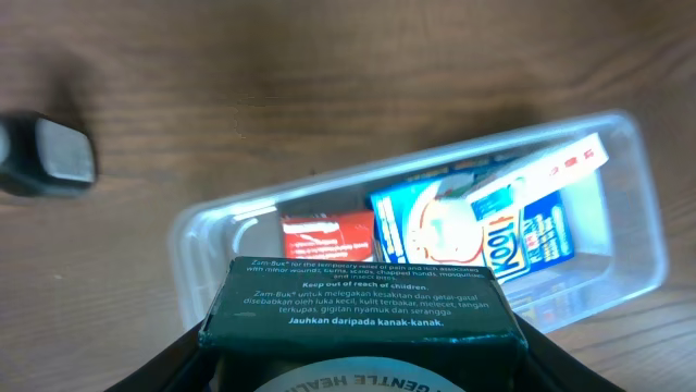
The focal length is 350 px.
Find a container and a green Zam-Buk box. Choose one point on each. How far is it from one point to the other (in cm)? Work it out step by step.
Container: at (225, 229), depth ≈ 28.1 cm
Green Zam-Buk box: at (320, 326), depth ≈ 6.8 cm
Offset across the image ≈ 9.4 cm
Depth offset = 28.1 − 6.8 = 21.3 cm
Straight-line distance = √(offset across the image² + depth offset²) = √(9.4² + 21.3²) = 23.3 cm
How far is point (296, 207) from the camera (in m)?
0.293
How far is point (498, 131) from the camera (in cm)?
33.9
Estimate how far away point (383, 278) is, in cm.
8.2
